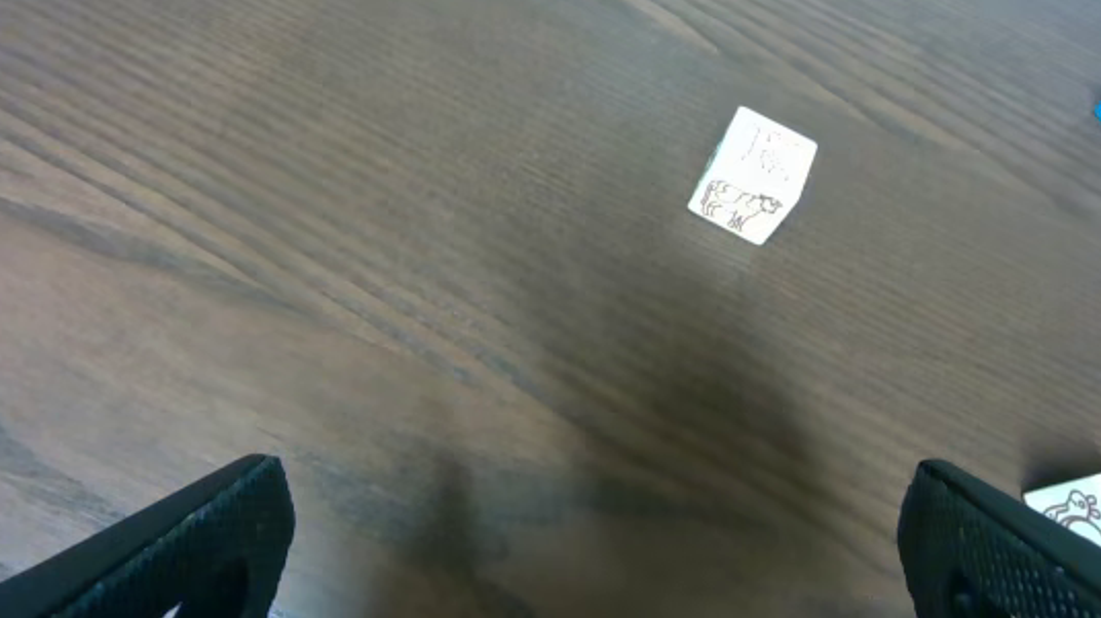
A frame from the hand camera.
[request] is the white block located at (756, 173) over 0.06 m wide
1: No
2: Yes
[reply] 1
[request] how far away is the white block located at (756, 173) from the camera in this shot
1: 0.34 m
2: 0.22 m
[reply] 2
